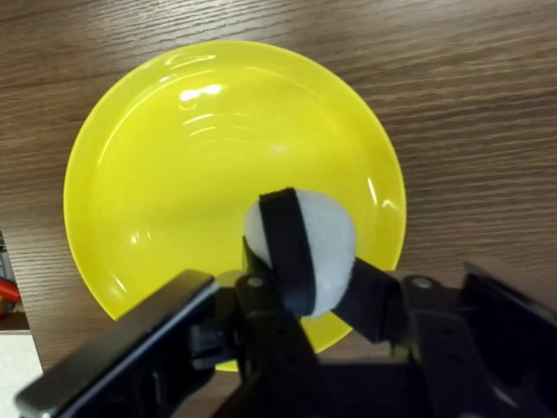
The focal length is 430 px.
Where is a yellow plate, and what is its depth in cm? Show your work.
Position in the image: (172, 177)
Opposite edges: (63, 197), (389, 140)
Apparent span = √((389 - 63)² + (197 - 140)²) = 331 px
Real span ≈ 18.5 cm
Depth = focal length · real span / apparent span = 430 · 18.5 / 331 = 24.0 cm
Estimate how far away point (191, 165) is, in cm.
25.9
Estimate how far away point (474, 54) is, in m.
0.229
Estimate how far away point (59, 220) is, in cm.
28.5
